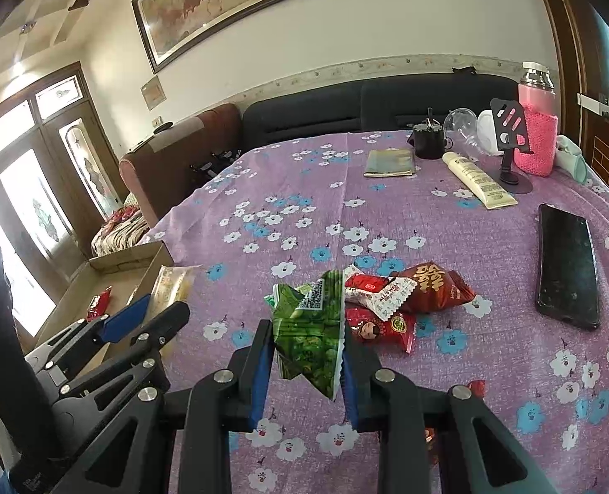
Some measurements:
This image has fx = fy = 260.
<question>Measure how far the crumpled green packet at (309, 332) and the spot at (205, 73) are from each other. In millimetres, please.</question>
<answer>About 2247 millimetres.</answer>
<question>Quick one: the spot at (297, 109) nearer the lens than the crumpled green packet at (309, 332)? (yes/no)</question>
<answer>No</answer>
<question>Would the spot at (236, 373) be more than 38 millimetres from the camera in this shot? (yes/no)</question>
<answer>Yes</answer>
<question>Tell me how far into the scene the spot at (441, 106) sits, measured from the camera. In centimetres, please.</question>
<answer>Around 105 centimetres.</answer>
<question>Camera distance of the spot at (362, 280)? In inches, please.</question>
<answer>Estimated at 8 inches.</answer>
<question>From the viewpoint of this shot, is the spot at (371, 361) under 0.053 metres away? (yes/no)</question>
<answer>No</answer>
